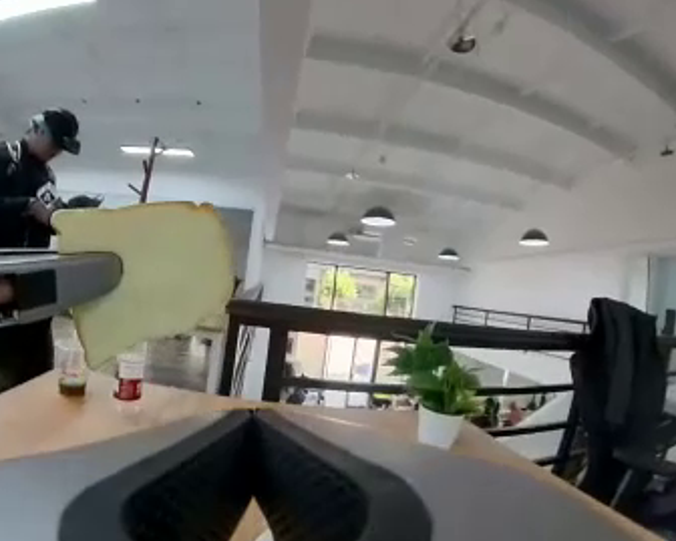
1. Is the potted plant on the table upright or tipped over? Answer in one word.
Upright
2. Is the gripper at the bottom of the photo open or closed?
The gripper at the bottom looks closed, with its tips together.
3. How much farther from the camera is point <147, 37> than point <296, 33>, in meters? Just the number.
1.39
4. What is the distance between point <296, 33> and point <377, 167>, measured point to point, in meters? Just the number.
4.83
5. Distance of point <206, 139> relative to the bread at <139, 272>, in meters? Just the number.
5.95
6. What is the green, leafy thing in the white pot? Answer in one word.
Plant
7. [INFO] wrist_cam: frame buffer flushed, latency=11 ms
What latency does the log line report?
The log line reports a latency of 11 ms.
8. Guess how far the bread at <139, 272> is from the lens. (Unit: meters) Just the number.
0.17
